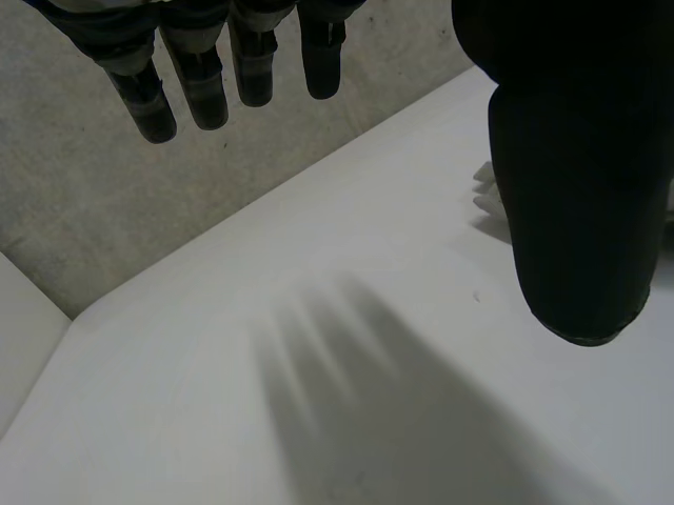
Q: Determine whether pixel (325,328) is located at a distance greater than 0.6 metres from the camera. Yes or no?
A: No
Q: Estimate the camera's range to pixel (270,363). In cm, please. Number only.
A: 28.2
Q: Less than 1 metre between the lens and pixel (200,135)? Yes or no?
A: Yes
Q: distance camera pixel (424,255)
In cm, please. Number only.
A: 30.0
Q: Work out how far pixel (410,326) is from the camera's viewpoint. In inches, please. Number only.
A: 9.6
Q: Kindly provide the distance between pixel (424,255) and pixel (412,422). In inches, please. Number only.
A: 5.5
